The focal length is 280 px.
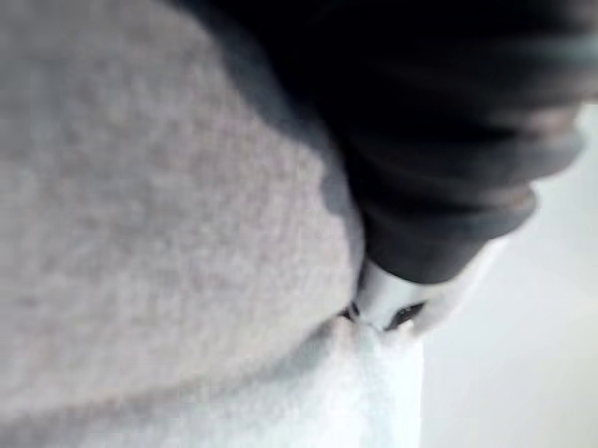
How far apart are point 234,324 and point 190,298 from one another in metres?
0.01

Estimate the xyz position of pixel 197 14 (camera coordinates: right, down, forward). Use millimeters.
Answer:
(-18, -37, 47)

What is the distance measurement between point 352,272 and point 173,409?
0.167ft

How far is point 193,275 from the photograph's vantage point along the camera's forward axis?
0.182ft

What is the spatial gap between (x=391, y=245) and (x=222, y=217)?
0.04 m

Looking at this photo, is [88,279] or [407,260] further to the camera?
[407,260]

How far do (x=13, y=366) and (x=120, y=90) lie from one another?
0.149 ft

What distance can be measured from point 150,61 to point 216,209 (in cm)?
2.7

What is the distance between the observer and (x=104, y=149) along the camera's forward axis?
4.6cm

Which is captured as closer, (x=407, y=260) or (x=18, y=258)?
(x=18, y=258)

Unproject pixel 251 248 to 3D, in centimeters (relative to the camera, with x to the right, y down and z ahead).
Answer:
(-1.2, 0.4, 6.0)

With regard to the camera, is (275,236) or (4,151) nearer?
(4,151)

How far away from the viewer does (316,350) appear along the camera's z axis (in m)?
0.08

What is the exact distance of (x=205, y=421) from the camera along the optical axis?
0.07m

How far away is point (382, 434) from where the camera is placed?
97 millimetres

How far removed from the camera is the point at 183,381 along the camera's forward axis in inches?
2.40

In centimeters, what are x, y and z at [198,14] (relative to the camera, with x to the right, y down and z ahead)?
(-1.8, -3.7, 4.7)

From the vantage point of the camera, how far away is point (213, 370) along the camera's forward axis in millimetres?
64

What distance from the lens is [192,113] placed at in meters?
0.05

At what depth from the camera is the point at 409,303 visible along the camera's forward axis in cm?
8.1
